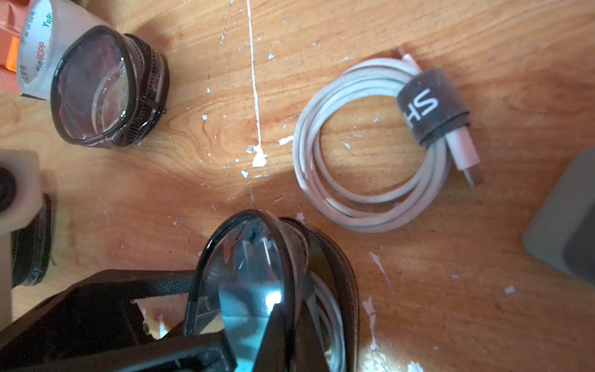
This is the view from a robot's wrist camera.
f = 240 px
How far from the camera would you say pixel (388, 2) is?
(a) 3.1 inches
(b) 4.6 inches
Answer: b
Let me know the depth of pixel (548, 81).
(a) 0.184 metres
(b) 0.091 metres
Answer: b
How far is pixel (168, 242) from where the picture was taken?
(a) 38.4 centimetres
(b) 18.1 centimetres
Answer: b
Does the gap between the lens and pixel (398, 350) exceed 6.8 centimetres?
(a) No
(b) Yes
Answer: b
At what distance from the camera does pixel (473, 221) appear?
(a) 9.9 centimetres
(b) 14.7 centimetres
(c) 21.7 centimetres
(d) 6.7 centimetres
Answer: a
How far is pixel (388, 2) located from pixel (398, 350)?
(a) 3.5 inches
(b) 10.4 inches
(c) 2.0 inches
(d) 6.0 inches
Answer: d
